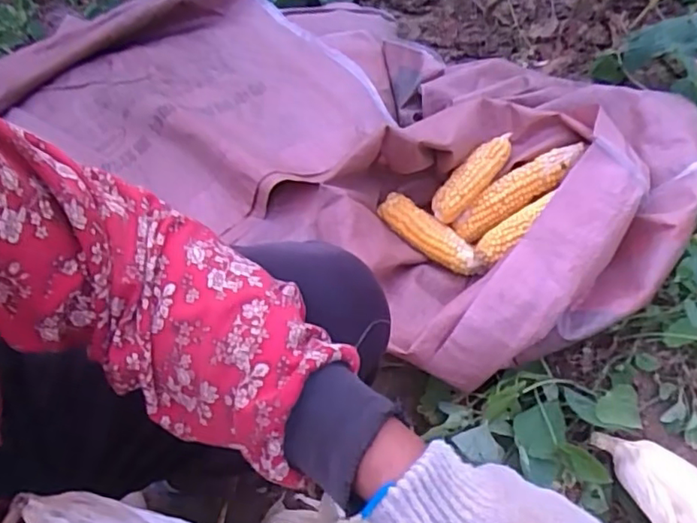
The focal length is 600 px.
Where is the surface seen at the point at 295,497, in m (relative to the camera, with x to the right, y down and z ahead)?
(-0.061, 0.270, 0.687)

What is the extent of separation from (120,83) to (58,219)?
771 mm

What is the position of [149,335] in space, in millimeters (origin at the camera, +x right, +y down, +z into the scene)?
(-109, 41, 329)

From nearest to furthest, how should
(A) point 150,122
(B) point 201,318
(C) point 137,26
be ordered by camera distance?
(B) point 201,318 → (A) point 150,122 → (C) point 137,26

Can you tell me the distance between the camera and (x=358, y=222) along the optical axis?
72.2cm

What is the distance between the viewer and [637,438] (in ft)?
2.21

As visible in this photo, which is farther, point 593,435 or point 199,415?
point 593,435

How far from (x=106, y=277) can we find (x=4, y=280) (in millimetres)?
48

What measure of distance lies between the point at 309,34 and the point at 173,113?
12.73 inches

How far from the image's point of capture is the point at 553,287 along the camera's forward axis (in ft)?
2.08

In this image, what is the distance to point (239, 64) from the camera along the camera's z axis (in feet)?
3.18

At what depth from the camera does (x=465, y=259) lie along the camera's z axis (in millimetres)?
741

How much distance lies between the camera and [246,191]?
75.3 cm

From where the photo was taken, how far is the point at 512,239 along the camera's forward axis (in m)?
0.72

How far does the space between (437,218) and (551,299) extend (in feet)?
0.65

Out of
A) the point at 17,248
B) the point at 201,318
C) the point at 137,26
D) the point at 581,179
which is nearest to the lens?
the point at 17,248

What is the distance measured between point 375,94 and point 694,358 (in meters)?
0.55

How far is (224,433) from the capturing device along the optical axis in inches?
13.17

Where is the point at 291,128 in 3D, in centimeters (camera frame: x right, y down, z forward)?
(-7.9, -18.4, 83.2)

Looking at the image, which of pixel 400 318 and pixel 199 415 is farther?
pixel 400 318

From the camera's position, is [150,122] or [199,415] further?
[150,122]

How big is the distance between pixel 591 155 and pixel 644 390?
27.8 centimetres

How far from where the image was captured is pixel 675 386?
0.69 metres
